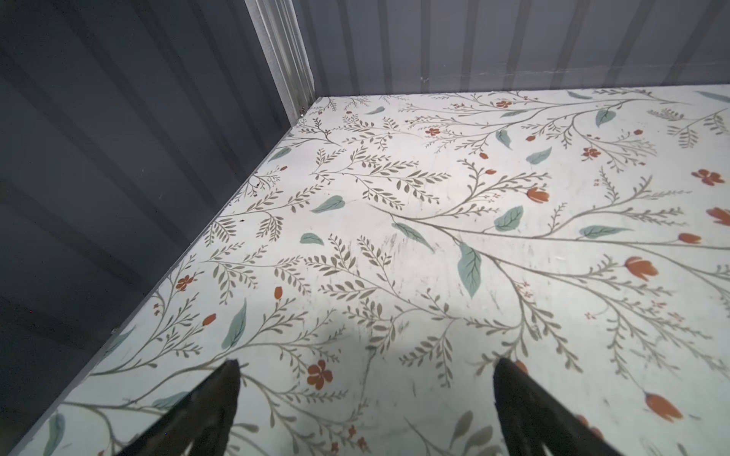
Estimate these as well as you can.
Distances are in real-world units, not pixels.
dist pixel (378, 260) to pixel (362, 90): 33.0 cm
deeper object, pixel (506, 168) vs pixel (640, 91): pixel (640, 91)
depth at pixel (362, 90): 42.3 cm
depth of pixel (378, 260): 19.2 cm
pixel (297, 105) depth value: 43.9 cm
